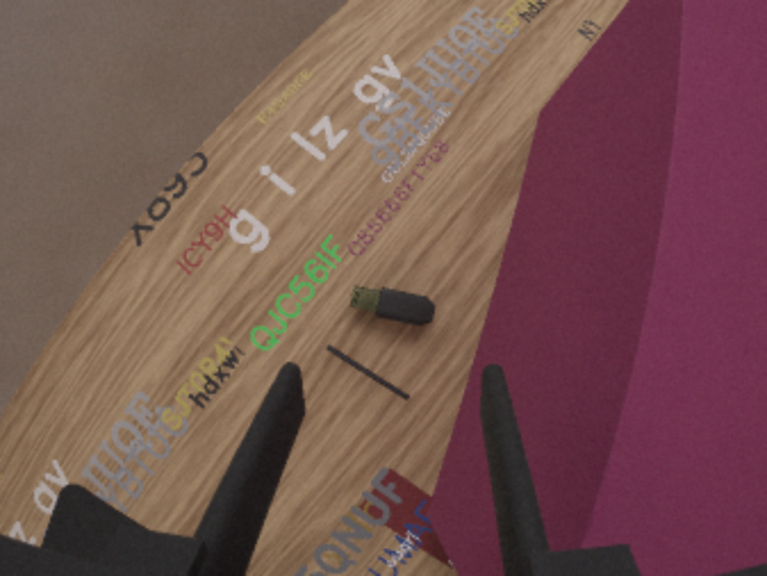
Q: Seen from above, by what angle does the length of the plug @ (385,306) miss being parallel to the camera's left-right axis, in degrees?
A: 12°.
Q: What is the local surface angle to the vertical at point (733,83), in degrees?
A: 90°.
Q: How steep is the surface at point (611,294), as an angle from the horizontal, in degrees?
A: 90°.
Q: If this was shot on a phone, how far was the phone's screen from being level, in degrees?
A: 8°.
